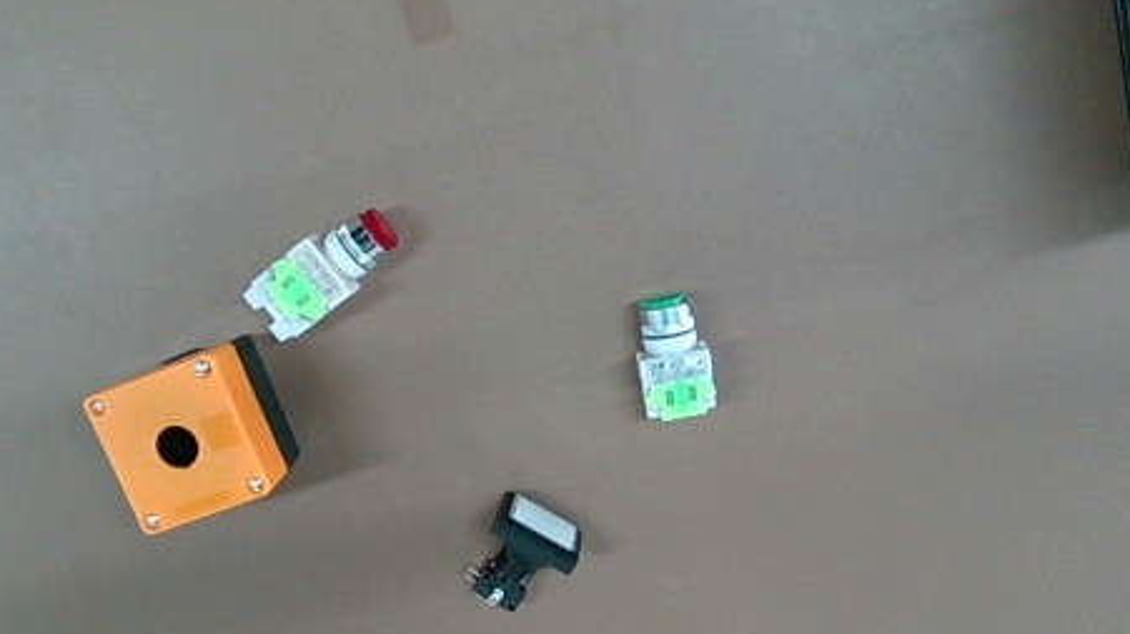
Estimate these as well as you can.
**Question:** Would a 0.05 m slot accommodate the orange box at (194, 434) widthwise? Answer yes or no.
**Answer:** no

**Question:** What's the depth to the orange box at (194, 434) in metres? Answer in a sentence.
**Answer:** The camera sees the orange box at (194, 434) at a depth of 0.482 m.

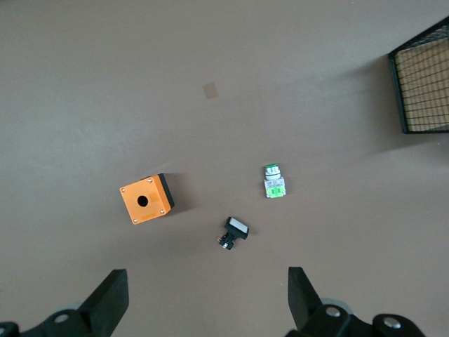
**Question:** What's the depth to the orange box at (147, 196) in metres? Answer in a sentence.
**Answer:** The camera sees the orange box at (147, 196) at a depth of 0.512 m.

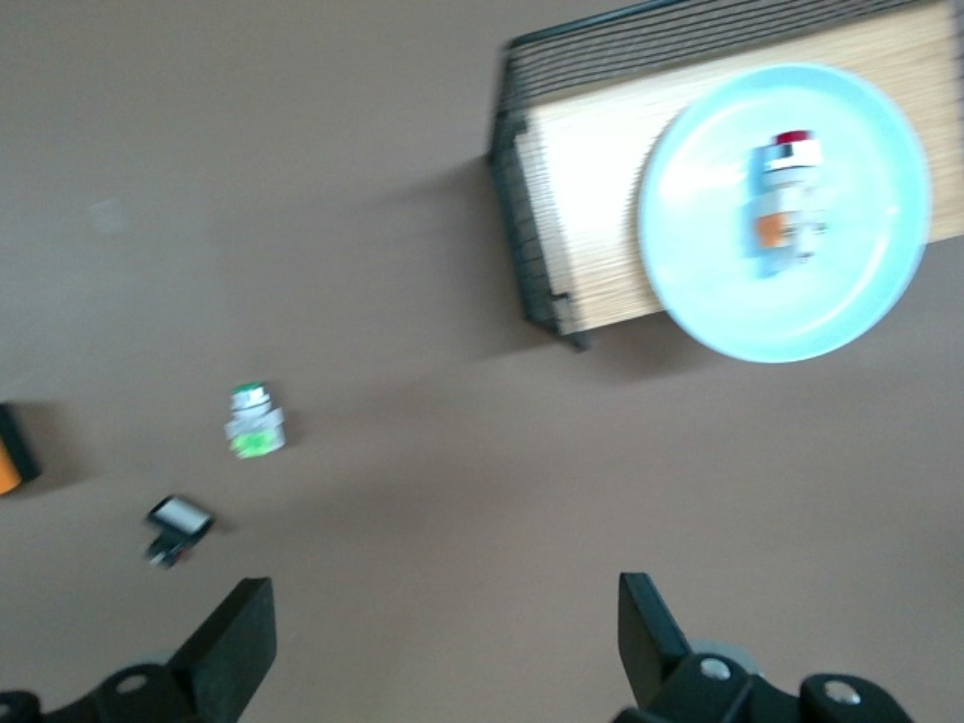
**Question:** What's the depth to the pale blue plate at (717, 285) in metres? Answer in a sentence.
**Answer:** The camera sees the pale blue plate at (717, 285) at a depth of 0.384 m.

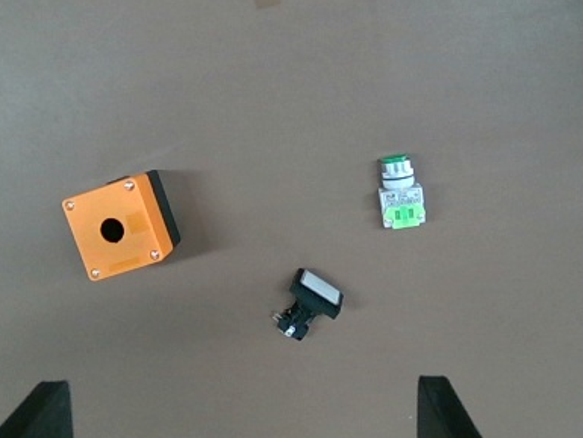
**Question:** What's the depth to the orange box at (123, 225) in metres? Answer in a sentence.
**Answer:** The camera sees the orange box at (123, 225) at a depth of 0.502 m.

